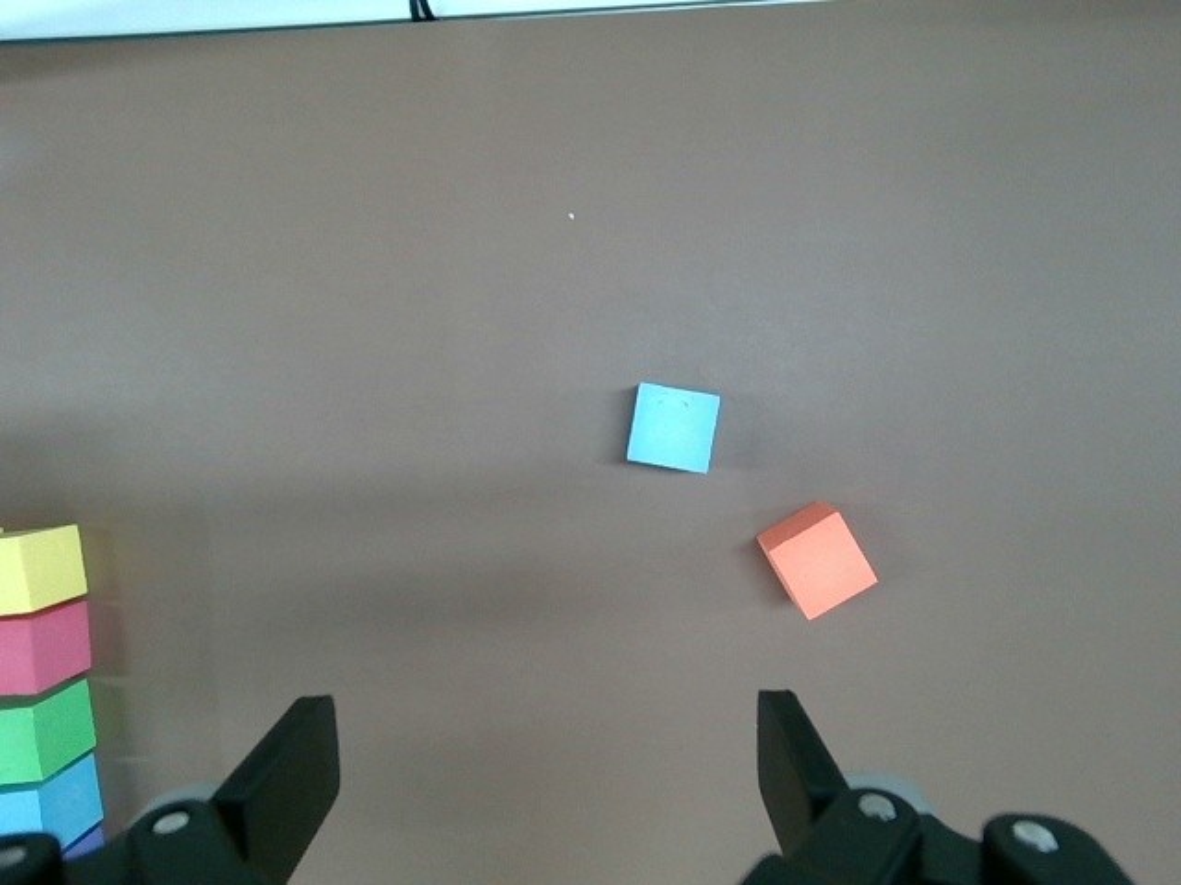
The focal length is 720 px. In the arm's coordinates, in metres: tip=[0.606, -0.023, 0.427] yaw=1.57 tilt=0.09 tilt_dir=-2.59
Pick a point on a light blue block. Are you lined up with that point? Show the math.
Light blue block: pixel (674, 423)
Where the gripper would land: (602, 496)
Gap right in the picture ≈ 0.056 m
Gap up in the picture ≈ 0.062 m
Picture right, in the arm's axes = (cos(yaw), sin(yaw)) = (cos(1.57), sin(1.57)) = (0.001, 1.000)
Picture up, in the arm's axes = (-sin(yaw), cos(yaw)) = (-1.000, 0.001)
Move = gap right * picture right + gap up * picture up = 0.056 * (0.001, 1.000) + 0.062 * (-1.000, 0.001) = (-0.062, 0.056) m
Goal = tip + move = (0.606, -0.023) + (-0.062, 0.056) = (0.544, 0.033) m
Distance to move = sqrt((-0.062)^2 + 0.056^2) = 0.084 m
Lined up (within 0.02 m)? 0.084 >= 0.02, so no
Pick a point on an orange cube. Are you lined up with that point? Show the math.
Orange cube: pixel (818, 561)
Where the gripper would land: (602, 496)
Gap right in the picture ≈ 0.163 m
Gap up in the picture ≈ -0.043 m
Picture right, in the arm's axes = (cos(yaw), sin(yaw)) = (cos(1.57), sin(1.57)) = (0.001, 1.000)
Picture up, in the arm's axes = (-sin(yaw), cos(yaw)) = (-1.000, 0.001)
Move = gap right * picture right + gap up * picture up = 0.163 * (0.001, 1.000) + (-0.043) * (-1.000, 0.001) = (0.043, 0.163) m
Goal = tip + move = (0.606, -0.023) + (0.043, 0.163) = (0.649, 0.140) m
Distance to move = sqrt(0.043^2 + 0.163^2) = 0.169 m
Lined up (within 0.02 m)? 0.169 >= 0.02, so no
